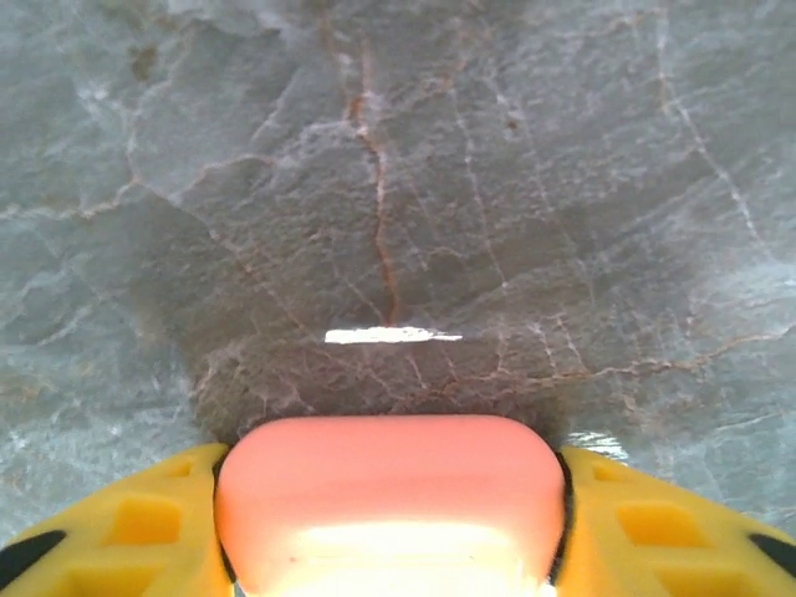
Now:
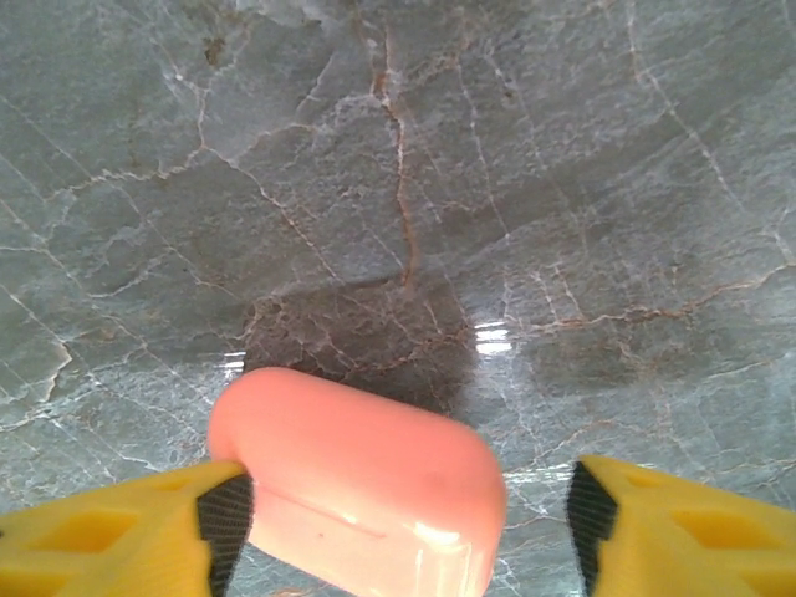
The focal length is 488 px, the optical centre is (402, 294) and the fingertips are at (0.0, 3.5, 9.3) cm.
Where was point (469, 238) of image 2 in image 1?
[460, 287]
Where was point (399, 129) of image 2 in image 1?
[379, 164]
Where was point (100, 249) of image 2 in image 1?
[13, 297]
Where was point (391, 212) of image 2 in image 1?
[368, 257]
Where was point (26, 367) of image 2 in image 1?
out of view
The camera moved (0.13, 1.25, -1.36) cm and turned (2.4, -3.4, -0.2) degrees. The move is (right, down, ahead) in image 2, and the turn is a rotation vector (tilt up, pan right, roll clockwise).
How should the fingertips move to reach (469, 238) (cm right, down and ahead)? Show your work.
In image 1: (460, 287)
Lens distortion: small
Without the rotation = (460, 287) rotated by (-2.4, 3.4, 0.2) degrees = (490, 308)
Shift in y = 308 - 238 = 70 px
Pixels from centre = 308 - 294 = 14 px
Depth = (focal length * move down - pixels from centre * move ahead) / shift = (488 * 1.25 - 14 * (-1.36)) / 70 = (610 - (-19.04)) / 70 = 629.04 / 70 = 9.0 cm
Right of the camera = (x - centre x) * depth / focal length = (469 - 402) * 9.0 / 488 = 1.2 cm
Down from the camera = (y - centre y) * depth / focal length = (238 - 294) * 9.0 / 488 = -1.0 cm
From the fingertips = (right, down, depth) - fingertips = (1.2, -1.0, 9.0) - (0.0, 3.5, 9.3) = (1.2, -4.5, -0.3) cm
Between the fingers? no
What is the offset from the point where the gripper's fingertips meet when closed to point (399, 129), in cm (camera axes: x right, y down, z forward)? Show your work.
In image 1: (379, 164)
Lens distortion: small
Without the rotation = (379, 164) rotated by (-2.4, 3.4, 0.2) degrees = (408, 186)
Shift in y = 186 - 129 = 57 px
Pixels from centre = 186 - 294 = -108 px
Depth = (focal length * move down - pixels from centre * move ahead) / shift = (488 * 1.25 - (-108) * (-1.36)) / 57 = (610 - 146.88) / 57 = 463.12 / 57 = 8.1 cm
Right of the camera = (x - centre x) * depth / focal length = (399 - 402) * 8.1 / 488 = 0.0 cm
Down from the camera = (y - centre y) * depth / focal length = (129 - 294) * 8.1 / 488 = -2.7 cm
From the fingertips = (right, down, depth) - fingertips = (0.0, -2.7, 8.1) - (0.0, 3.5, 9.3) = (0.0, -6.2, -1.2) cm
Between the fingers? no
